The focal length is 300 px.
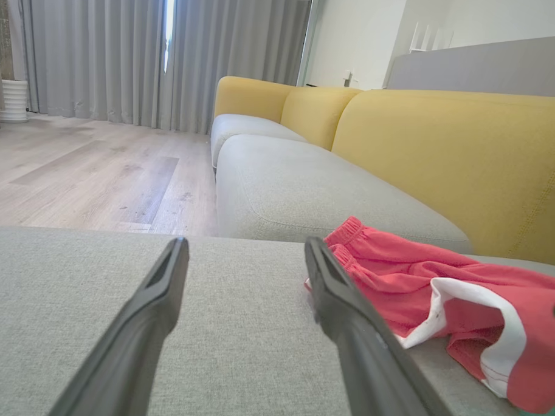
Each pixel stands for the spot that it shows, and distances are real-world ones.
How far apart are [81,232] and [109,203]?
1043 mm

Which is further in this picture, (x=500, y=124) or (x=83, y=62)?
(x=83, y=62)

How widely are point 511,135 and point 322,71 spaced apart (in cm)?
229.6

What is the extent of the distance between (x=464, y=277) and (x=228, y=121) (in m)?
2.021

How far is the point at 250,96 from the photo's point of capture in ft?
8.744

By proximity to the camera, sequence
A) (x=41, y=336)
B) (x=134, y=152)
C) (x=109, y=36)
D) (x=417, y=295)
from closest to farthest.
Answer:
(x=41, y=336) → (x=417, y=295) → (x=134, y=152) → (x=109, y=36)

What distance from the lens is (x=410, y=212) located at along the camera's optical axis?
2.482 ft

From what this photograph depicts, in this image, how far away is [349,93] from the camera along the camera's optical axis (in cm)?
169.5

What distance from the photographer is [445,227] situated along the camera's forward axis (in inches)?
29.37

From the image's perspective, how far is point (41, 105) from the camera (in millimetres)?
2970

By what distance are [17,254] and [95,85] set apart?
3.534m

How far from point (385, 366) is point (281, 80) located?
373.3 centimetres

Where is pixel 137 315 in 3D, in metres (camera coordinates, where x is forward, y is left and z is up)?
(0.066, 0.033, -0.026)

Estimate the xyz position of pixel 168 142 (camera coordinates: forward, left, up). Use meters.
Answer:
(2.726, 1.019, 0.617)

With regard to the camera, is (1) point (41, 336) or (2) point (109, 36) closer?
(1) point (41, 336)

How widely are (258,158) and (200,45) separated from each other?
2.763 meters

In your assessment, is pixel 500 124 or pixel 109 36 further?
pixel 109 36

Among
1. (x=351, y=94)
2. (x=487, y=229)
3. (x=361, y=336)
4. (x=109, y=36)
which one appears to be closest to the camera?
(x=361, y=336)

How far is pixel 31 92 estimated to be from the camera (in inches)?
114.34

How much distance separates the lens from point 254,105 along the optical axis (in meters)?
2.687

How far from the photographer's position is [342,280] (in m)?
0.087

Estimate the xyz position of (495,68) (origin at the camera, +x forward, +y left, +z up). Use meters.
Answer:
(1.173, -0.795, 0.510)

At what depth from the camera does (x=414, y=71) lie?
1619 millimetres
